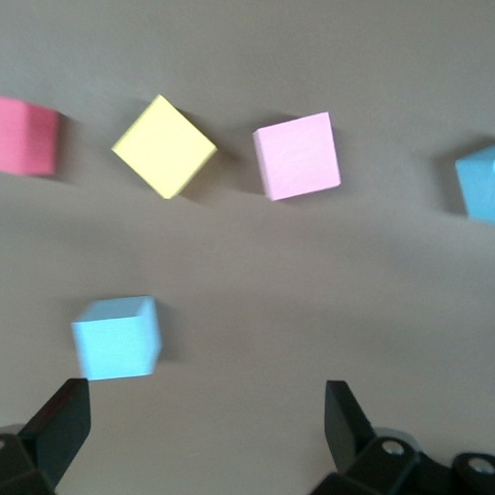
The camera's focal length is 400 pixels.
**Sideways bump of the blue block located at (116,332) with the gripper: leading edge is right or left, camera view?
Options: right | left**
left

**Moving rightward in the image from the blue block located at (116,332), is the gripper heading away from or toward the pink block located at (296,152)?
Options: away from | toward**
toward

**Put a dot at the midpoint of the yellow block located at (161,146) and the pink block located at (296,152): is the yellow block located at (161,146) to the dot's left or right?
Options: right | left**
left

